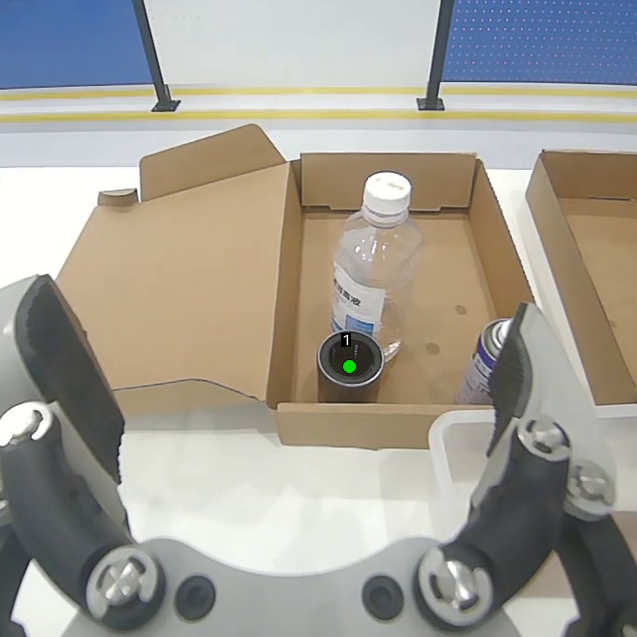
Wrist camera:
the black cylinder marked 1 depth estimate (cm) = 35.1
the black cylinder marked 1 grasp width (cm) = 5.0
